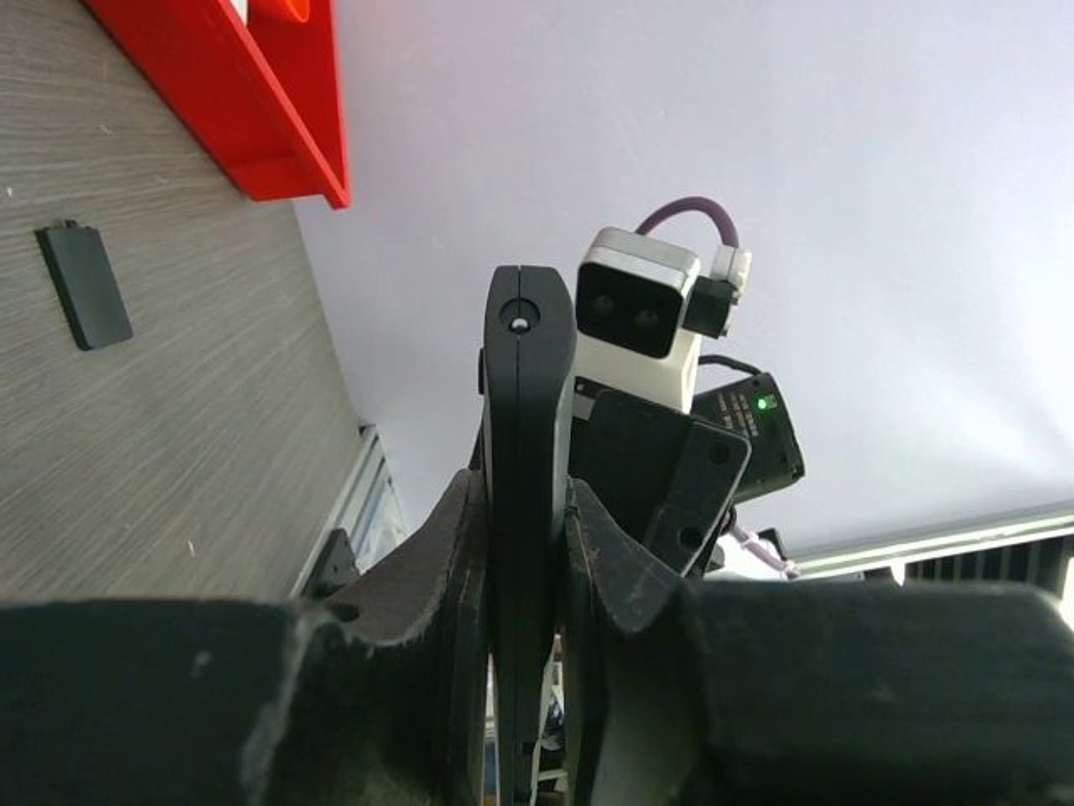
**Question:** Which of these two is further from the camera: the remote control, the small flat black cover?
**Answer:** The small flat black cover.

